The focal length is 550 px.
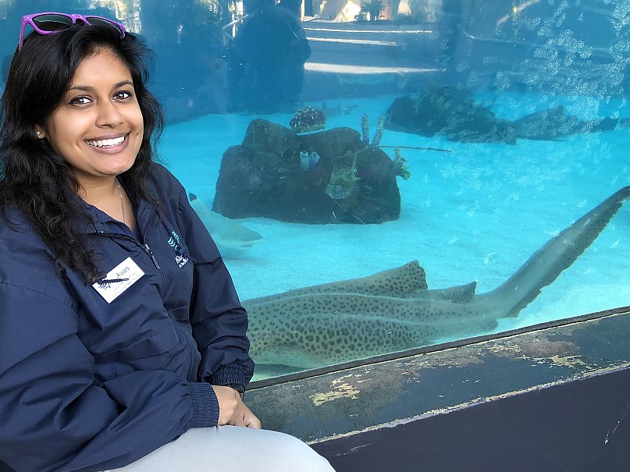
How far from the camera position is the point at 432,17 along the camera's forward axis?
2.68 m

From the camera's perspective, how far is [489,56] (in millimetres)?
2906

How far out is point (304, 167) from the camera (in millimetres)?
2873

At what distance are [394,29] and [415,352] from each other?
4.98 feet

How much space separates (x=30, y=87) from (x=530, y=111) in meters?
2.76

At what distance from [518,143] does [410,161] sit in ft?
2.40

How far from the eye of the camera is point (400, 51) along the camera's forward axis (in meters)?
2.69

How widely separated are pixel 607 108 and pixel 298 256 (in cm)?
214

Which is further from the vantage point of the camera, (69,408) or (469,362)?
(469,362)

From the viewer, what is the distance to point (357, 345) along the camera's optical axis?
9.58 ft

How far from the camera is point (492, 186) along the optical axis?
3.31 metres

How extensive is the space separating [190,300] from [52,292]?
52cm

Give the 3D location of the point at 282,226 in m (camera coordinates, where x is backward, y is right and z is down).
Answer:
(-2.90, -0.17, -0.05)

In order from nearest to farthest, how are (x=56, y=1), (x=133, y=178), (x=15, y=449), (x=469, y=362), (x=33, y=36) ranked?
1. (x=15, y=449)
2. (x=33, y=36)
3. (x=133, y=178)
4. (x=56, y=1)
5. (x=469, y=362)

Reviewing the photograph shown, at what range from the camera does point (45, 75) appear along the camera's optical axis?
4.09 feet

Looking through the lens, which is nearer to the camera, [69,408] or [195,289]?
[69,408]

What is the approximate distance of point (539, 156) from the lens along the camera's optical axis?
11.0 ft

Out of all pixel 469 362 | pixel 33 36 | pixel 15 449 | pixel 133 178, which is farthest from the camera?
pixel 469 362

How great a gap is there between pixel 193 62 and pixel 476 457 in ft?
6.54

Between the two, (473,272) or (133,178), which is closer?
(133,178)

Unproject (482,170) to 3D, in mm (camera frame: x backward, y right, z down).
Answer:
(-3240, 983, -385)

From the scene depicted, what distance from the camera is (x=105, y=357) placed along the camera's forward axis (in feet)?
4.13

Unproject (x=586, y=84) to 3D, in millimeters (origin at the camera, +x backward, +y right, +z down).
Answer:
(-3261, 1599, -892)
